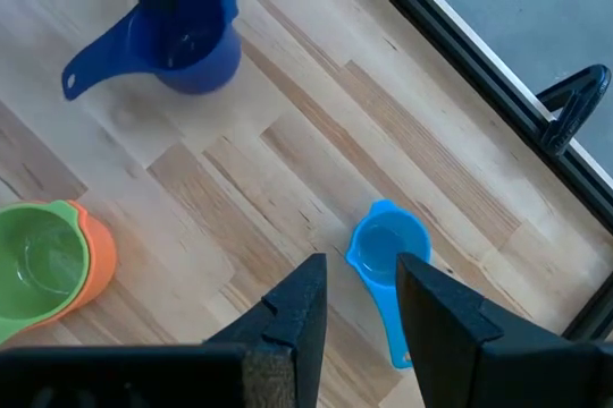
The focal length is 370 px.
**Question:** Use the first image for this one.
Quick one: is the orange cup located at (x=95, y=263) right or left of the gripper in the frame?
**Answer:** Left.

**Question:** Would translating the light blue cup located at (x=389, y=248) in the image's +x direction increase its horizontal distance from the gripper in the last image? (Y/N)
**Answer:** Y.

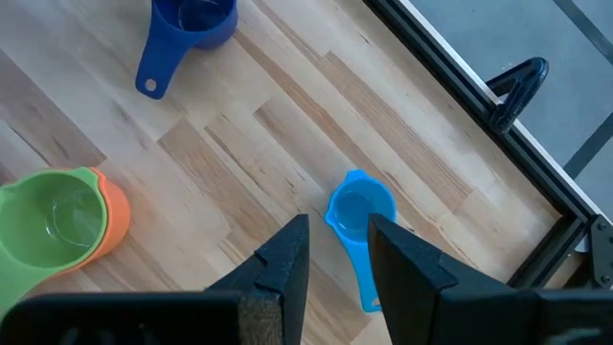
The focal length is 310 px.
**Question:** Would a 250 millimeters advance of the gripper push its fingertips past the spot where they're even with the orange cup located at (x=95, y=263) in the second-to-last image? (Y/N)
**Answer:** Y.

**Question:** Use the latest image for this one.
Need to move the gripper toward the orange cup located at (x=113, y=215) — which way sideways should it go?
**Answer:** Left.

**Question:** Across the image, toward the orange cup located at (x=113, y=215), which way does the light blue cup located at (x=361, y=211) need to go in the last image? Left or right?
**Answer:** Left.

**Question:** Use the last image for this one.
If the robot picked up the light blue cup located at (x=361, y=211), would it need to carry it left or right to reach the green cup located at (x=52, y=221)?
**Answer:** Left.

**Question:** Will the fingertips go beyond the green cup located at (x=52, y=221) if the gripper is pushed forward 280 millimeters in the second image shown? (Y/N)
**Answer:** Y.

